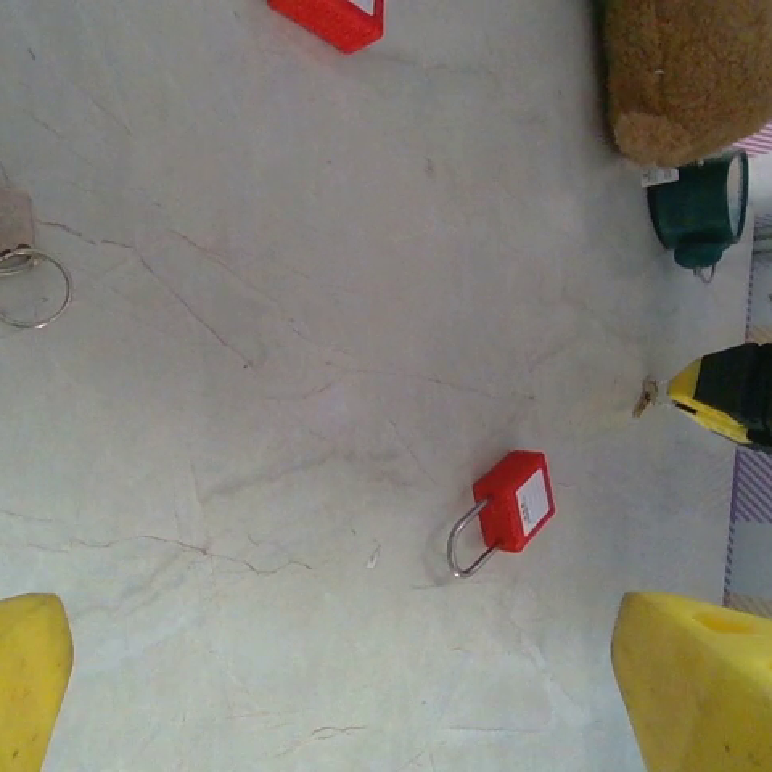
1. If the camera photo were rotated 360 degrees, which side of the brown teddy bear would the red padlock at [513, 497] appear on: left or right?
left
2. Counting objects from the left edge of the photo, would the red padlock be counted before the brown teddy bear?
yes
3. If you convert top-origin pixel y to y-up coordinates using y' = height - y, which has the smaller y', the red padlock or the brown teddy bear?
the red padlock
